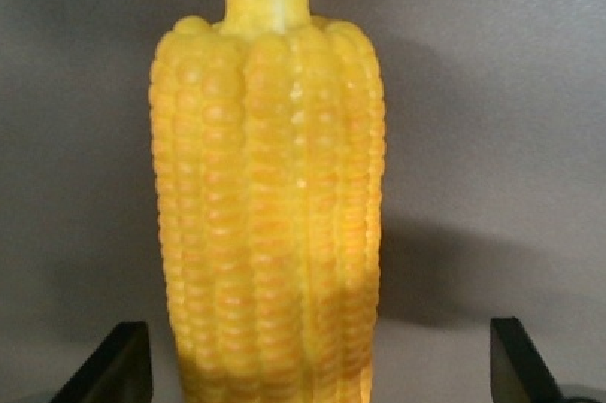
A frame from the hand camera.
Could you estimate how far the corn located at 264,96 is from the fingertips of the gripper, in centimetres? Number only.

8.5

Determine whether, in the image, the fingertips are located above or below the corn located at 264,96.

below

